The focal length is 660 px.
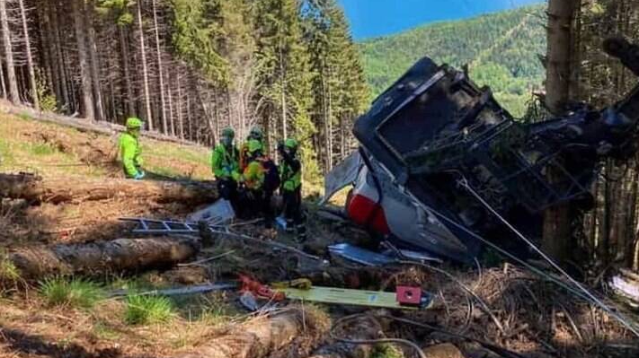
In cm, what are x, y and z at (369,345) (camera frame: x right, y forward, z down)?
(40, 527, 134)

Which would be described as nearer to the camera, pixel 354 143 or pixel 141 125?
pixel 141 125

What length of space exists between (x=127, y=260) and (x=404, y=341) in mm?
3147

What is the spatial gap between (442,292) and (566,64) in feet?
10.2

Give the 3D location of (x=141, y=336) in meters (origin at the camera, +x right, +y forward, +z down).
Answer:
(-1.40, 5.24, 1.24)

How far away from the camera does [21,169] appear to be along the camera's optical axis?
505 inches

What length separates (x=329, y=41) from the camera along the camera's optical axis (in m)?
51.2

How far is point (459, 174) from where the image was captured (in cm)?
851

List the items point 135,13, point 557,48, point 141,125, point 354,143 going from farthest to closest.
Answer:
point 354,143
point 135,13
point 141,125
point 557,48

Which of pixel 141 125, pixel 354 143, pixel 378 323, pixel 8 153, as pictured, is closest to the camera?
pixel 378 323

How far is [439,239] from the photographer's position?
9.49 meters

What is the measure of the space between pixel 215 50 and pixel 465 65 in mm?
38531

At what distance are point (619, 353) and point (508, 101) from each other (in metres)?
74.3

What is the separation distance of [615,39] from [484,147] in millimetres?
1952

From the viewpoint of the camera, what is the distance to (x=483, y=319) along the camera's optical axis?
645cm

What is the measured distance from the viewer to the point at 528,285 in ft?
22.2

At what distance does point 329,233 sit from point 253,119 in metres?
43.6

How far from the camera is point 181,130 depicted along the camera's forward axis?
1920 inches

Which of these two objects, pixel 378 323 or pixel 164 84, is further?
pixel 164 84

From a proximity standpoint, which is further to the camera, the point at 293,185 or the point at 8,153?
the point at 8,153

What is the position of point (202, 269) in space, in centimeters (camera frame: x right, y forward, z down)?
(-131, 741, 102)

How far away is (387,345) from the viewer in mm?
5334

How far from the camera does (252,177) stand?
10443mm
